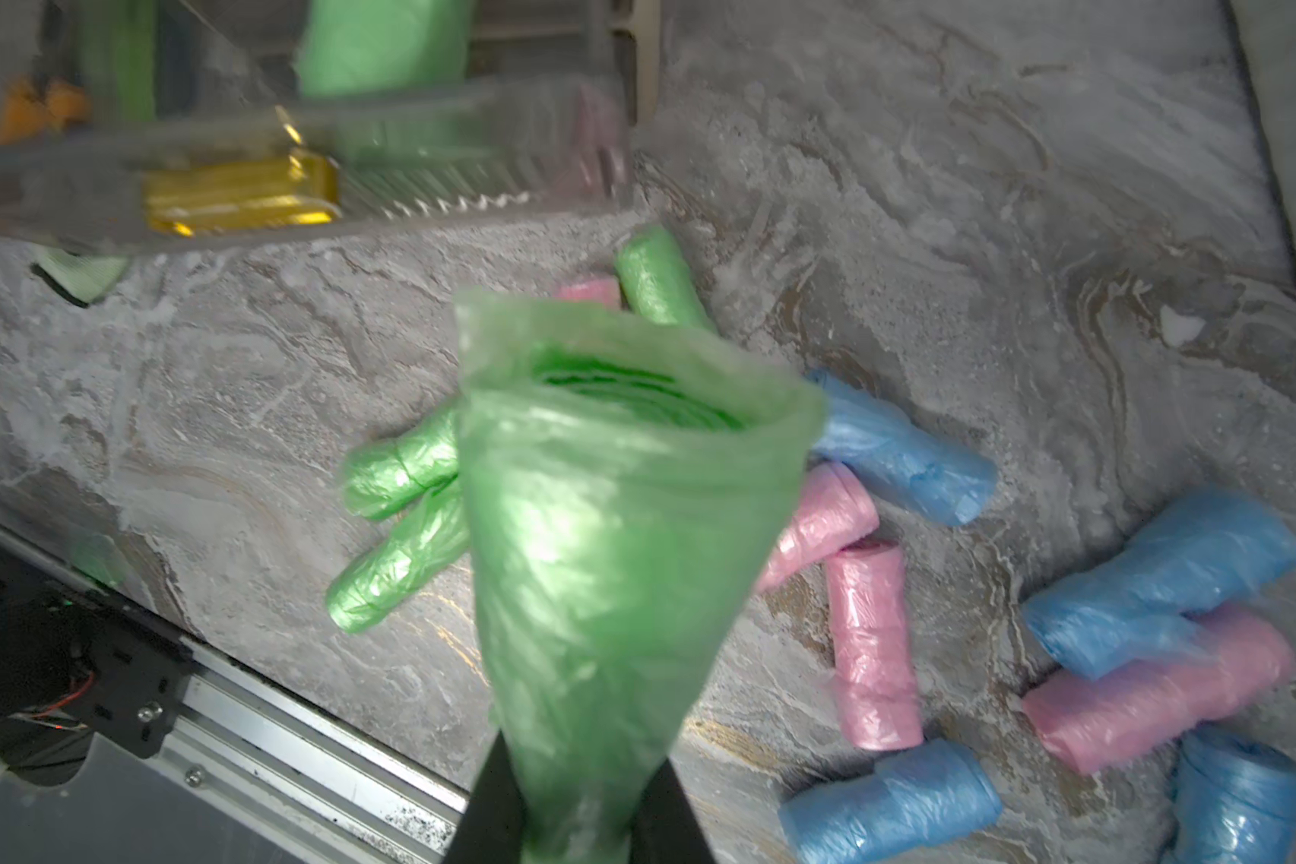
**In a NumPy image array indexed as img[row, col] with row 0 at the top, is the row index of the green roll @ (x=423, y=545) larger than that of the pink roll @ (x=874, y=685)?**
No

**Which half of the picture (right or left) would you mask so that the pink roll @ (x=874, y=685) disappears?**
Right

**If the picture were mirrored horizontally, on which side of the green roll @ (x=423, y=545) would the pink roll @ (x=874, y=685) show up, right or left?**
Left

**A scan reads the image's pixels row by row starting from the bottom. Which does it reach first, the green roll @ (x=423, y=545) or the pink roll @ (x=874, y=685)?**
The pink roll

